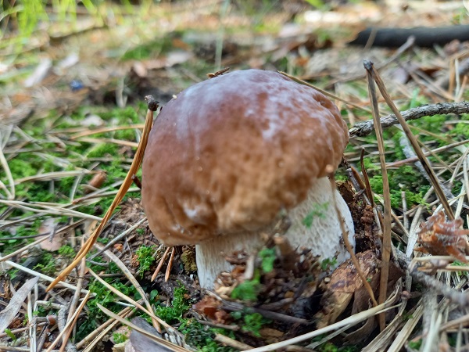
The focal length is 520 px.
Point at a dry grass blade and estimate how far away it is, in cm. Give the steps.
Pixel: (385, 194)
Edges: (369, 62), (383, 328)
Size in the image = sqrt((383 - 369)^2 + (328 - 62)^2) = 266 px
Real size: about 7.7 cm
Distance from the camera = focal length * real size / size in the image = 520 * 7.7 / 266 = 15.1 cm
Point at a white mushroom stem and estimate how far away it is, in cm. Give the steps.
Pixel: (295, 234)
Edges: (197, 264), (349, 213)
Size in the image = sqrt((349 - 197)^2 + (264 - 213)^2) = 160 px
Real size: about 4.9 cm
Distance from the camera = focal length * real size / size in the image = 520 * 4.9 / 160 = 15.9 cm
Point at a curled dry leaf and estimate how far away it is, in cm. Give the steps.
Pixel: (345, 287)
Edges: (316, 326), (372, 251)
Size in the image = sqrt((372 - 316)^2 + (326 - 251)^2) = 94 px
Real size: about 2.7 cm
Distance from the camera = focal length * real size / size in the image = 520 * 2.7 / 94 = 14.9 cm
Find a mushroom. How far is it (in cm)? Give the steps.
Pixel: (245, 168)
Edges: (141, 188), (343, 149)
Size in the image = sqrt((343 - 141)^2 + (188 - 149)^2) = 206 px
Real size: about 5.7 cm
Distance from the camera = focal length * real size / size in the image = 520 * 5.7 / 206 = 14.4 cm
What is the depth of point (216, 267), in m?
0.165
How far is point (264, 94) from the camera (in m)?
0.148
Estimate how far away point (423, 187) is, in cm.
20.4
